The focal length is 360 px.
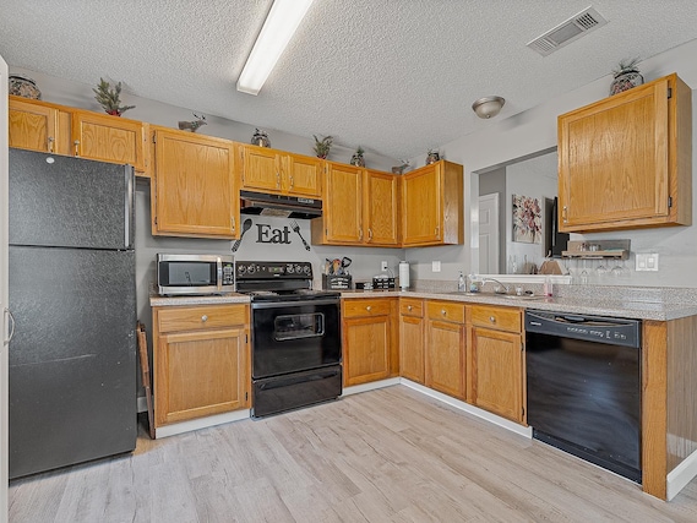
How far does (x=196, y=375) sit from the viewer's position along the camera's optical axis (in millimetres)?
2622

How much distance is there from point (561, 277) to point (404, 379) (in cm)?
171

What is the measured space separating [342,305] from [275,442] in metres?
1.24

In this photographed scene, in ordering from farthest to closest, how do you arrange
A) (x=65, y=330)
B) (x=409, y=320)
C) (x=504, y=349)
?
1. (x=409, y=320)
2. (x=504, y=349)
3. (x=65, y=330)

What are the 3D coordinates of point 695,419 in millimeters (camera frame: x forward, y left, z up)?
(1970, -1994, -907)

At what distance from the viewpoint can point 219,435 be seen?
8.37 feet

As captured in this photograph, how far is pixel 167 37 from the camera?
2231 millimetres

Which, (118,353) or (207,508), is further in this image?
(118,353)

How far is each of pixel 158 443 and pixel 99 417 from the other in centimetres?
44

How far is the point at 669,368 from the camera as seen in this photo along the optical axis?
68.2 inches

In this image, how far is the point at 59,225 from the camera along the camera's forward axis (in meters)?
2.09

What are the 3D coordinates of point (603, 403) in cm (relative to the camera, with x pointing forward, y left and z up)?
(194, -143, -79)

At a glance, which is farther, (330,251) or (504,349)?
(330,251)

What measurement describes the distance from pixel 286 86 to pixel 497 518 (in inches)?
117

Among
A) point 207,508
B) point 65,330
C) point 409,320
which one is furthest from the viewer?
point 409,320

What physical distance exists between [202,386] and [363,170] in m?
2.49

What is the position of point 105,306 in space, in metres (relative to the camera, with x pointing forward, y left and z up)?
(2.21, 1.44, -0.27)

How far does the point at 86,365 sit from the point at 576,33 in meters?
3.47

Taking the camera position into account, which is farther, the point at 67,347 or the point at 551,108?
the point at 551,108

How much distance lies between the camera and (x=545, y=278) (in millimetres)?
2813

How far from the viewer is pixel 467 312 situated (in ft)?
9.17

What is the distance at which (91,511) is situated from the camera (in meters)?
1.77

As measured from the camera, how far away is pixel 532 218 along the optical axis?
4485 mm
